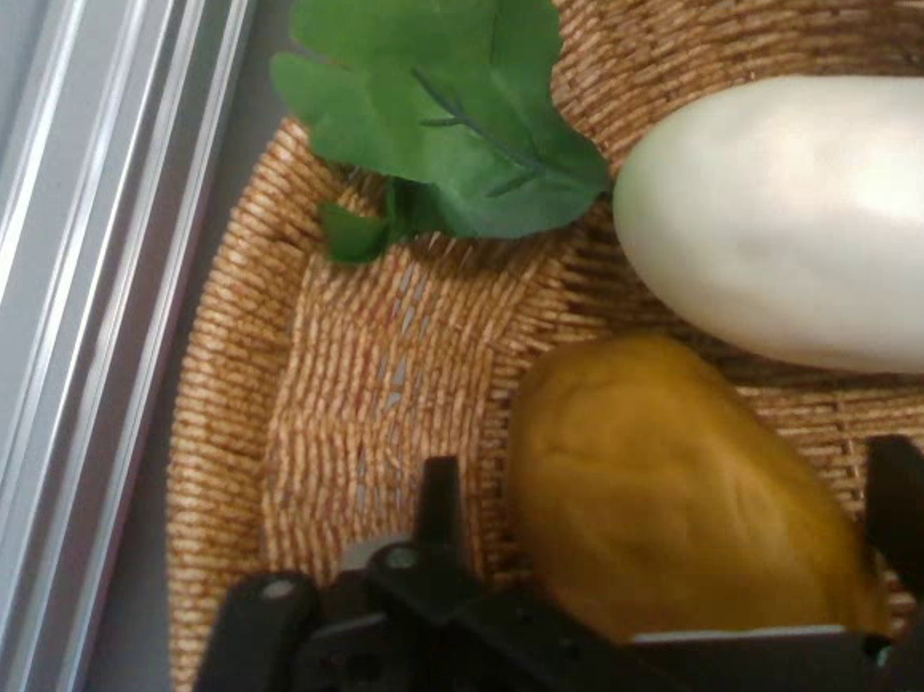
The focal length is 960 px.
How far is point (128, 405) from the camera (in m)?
0.398
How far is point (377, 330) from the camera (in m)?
0.233
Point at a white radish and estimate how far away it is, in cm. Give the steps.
Location: (817, 224)
Opposite edges: (802, 77), (802, 364)
Apparent span = 364 - 77 = 287 px
Real span: about 5.7 cm
Distance from the camera = focal length * real span / apparent span = 960 * 5.7 / 287 = 19.1 cm
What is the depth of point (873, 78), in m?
0.191
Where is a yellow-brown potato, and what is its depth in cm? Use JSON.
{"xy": [674, 495], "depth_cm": 17.4}
